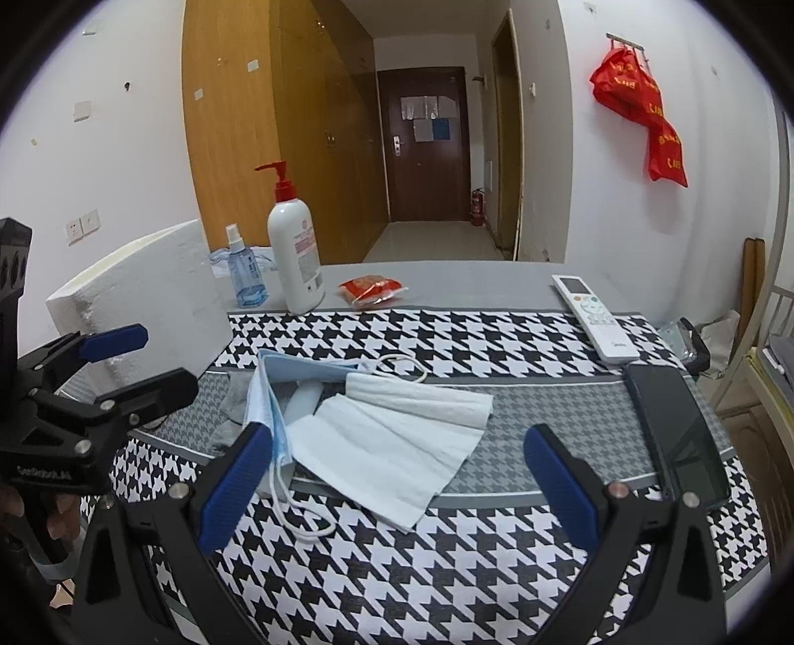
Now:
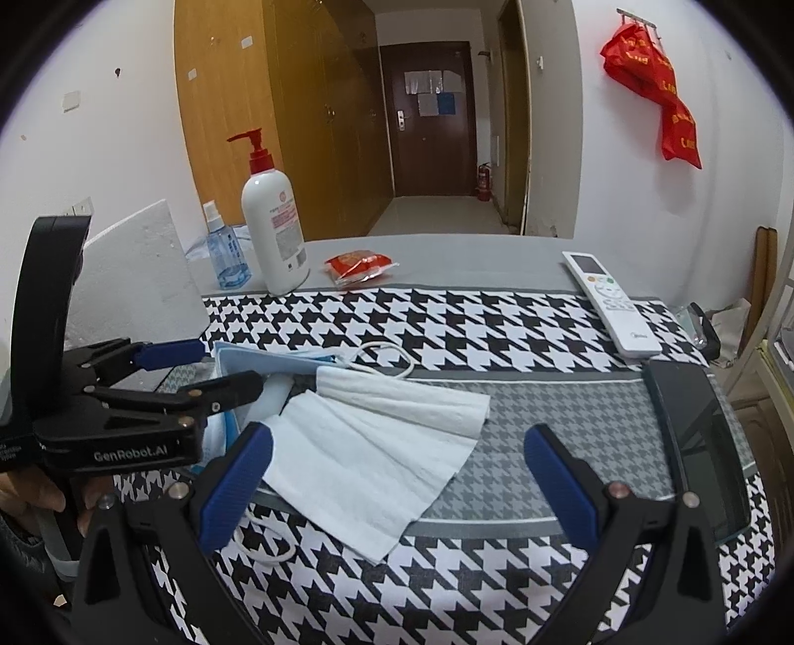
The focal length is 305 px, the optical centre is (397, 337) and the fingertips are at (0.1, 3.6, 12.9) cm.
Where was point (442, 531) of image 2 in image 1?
[460, 503]
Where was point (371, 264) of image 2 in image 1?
[383, 288]
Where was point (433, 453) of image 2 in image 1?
[449, 442]
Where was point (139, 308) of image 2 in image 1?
[172, 319]
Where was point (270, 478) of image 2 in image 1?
[312, 467]
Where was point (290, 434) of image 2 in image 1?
[325, 430]
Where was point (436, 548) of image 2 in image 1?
[456, 516]
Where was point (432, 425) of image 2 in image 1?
[447, 420]
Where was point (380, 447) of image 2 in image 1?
[405, 438]
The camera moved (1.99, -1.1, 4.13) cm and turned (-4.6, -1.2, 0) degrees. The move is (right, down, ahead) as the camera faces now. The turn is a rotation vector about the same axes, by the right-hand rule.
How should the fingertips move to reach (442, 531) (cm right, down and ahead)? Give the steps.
Match in image 1: (460, 503)
Lens distortion: too large to triangulate
Depth by eye ≈ 13.6 cm
Right of the camera ≈ 2.4 cm
Down from the camera ≈ 10.2 cm
Offset = (right, down, depth) - fingertips = (2.4, 10.2, 13.6) - (0.1, 3.6, 12.9) = (2.3, 6.6, 0.7) cm
Between the fingers? no
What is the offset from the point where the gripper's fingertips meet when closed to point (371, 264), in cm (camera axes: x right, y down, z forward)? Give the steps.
Match in image 1: (383, 288)
Lens distortion: too large to triangulate
Depth by eye ≈ 32.9 cm
Right of the camera ≈ -2.9 cm
Down from the camera ≈ -8.1 cm
Offset = (right, down, depth) - fingertips = (-2.9, -8.1, 32.9) - (0.1, 3.6, 12.9) = (-3.0, -11.7, 20.0) cm
Between the fingers? no
